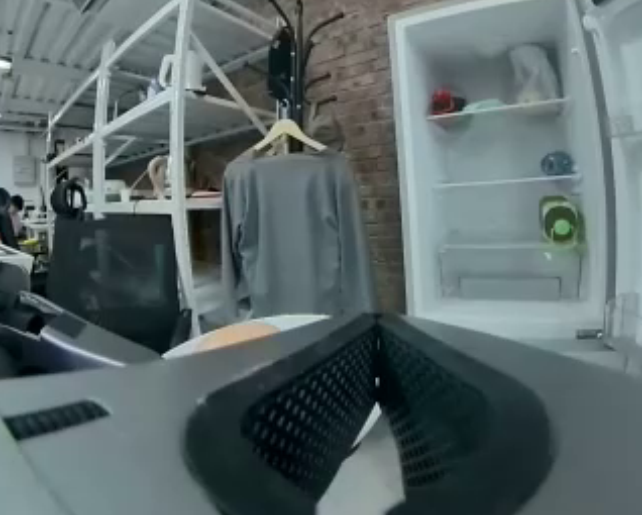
### Which is closer to the camera if you compare pixel 180,239 and pixel 136,81?
[A] pixel 136,81
[B] pixel 180,239
B

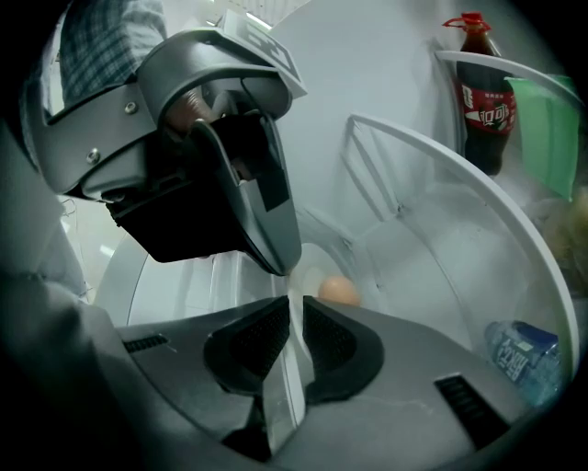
### Which is closer to the camera if you compare pixel 376,290 and pixel 197,303?
[A] pixel 197,303
[B] pixel 376,290
A

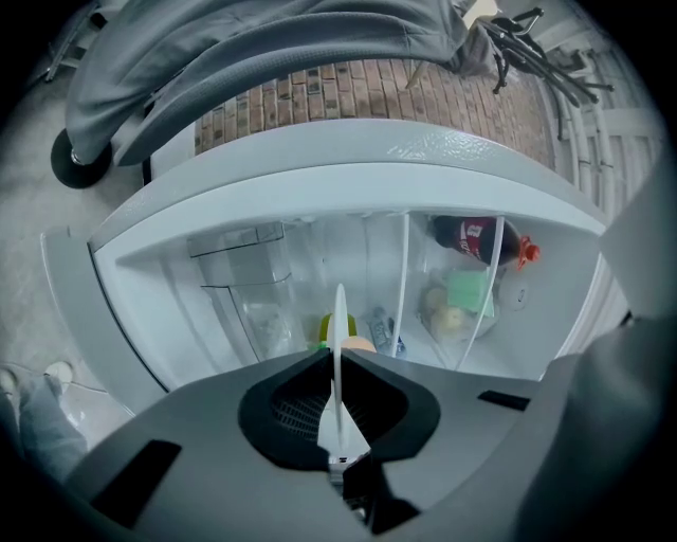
### Which is closer to the camera if you compare pixel 195,211 and pixel 262,257?
[A] pixel 195,211
[B] pixel 262,257
A

